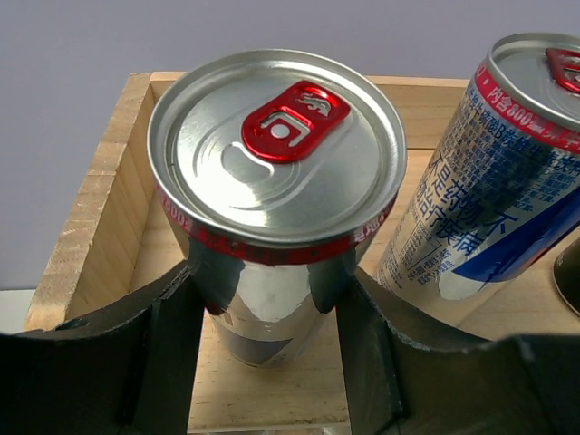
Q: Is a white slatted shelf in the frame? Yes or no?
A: No.
